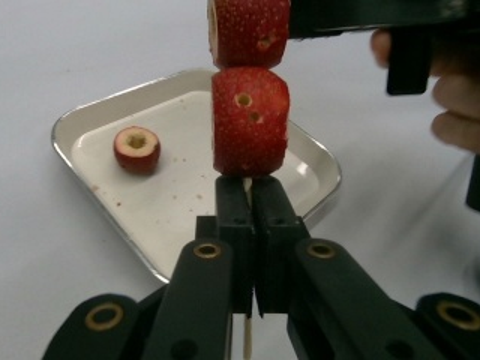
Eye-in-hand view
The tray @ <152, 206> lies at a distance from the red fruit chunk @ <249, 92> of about 12.6 centimeters.
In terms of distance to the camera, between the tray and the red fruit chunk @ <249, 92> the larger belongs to the tray.
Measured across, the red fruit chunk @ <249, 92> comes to 1.9 centimeters.
